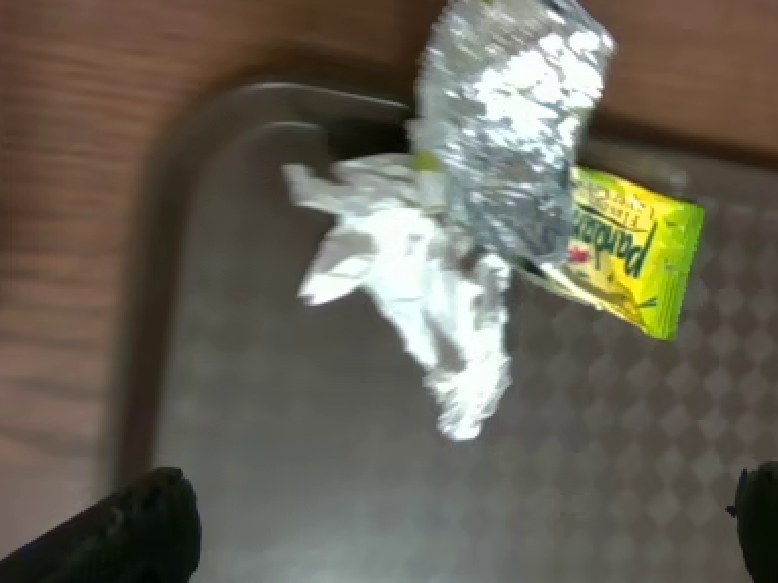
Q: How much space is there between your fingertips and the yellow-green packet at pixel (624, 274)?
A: 7.0 inches.
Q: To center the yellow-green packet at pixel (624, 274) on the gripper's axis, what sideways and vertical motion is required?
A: Right: 2.5 inches, then down: 1.7 inches.
